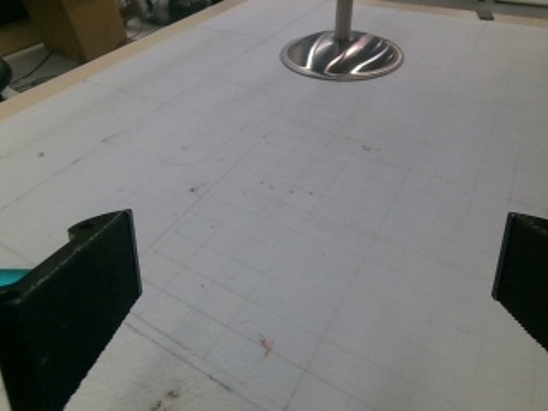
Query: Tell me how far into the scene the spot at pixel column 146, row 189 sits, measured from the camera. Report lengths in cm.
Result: The camera is 28.9 cm from the spot at pixel column 146, row 189.
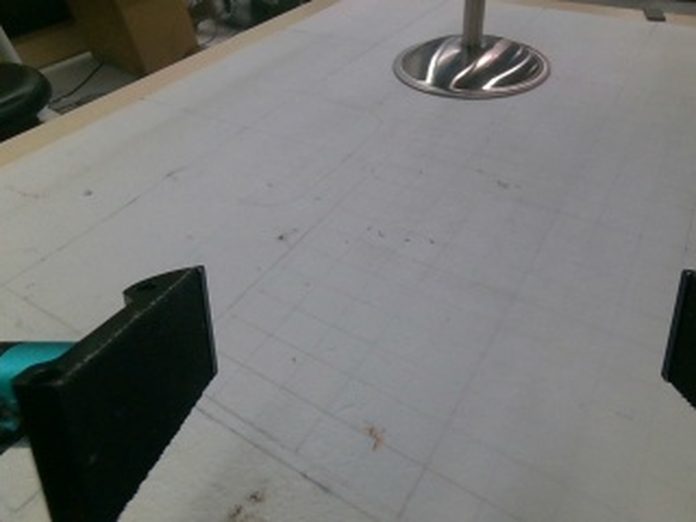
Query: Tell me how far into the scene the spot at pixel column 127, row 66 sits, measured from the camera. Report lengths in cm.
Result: The camera is 214.9 cm from the spot at pixel column 127, row 66.
